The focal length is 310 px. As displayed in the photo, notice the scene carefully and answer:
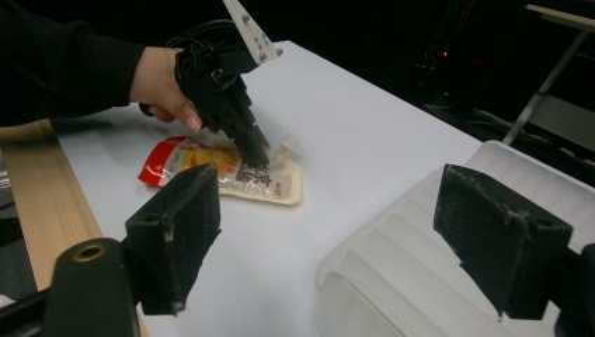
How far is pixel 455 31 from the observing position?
1.86 meters

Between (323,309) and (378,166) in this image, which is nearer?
(323,309)

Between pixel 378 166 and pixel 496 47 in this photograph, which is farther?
pixel 496 47

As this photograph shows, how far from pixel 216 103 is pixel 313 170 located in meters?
0.14

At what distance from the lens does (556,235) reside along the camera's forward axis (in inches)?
2.54

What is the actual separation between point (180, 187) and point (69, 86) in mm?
305

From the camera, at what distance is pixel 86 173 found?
31.2 cm

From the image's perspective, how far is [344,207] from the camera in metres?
0.33

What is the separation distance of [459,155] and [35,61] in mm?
508

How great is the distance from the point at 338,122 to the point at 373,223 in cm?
25.3

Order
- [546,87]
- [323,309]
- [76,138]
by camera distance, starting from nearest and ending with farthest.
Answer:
[323,309], [76,138], [546,87]

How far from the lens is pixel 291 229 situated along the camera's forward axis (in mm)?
293

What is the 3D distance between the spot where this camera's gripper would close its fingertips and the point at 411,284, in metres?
0.14

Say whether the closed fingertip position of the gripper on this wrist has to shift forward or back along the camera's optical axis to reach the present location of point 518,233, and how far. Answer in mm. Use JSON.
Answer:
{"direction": "back", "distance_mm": 44}

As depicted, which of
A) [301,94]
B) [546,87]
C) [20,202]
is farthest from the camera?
[546,87]

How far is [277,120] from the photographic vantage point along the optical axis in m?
0.44

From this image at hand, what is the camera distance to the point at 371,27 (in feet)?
5.31

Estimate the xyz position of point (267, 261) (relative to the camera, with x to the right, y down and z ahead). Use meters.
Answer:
(-0.025, 0.081, 0.262)

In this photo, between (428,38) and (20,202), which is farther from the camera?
(428,38)

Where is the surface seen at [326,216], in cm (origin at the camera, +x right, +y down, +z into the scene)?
(3.0, 5.0, 31.1)

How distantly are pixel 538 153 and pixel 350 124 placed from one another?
1835 mm

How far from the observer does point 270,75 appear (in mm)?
561

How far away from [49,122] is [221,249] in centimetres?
31.4

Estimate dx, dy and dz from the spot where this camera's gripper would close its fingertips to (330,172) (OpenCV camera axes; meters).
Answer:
(0.032, -0.002, 0.256)

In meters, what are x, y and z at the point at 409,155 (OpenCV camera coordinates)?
(0.154, -0.018, 0.420)

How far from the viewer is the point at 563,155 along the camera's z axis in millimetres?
1770

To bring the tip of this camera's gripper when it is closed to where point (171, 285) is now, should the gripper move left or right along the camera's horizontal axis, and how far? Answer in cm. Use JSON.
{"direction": "left", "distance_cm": 3.5}
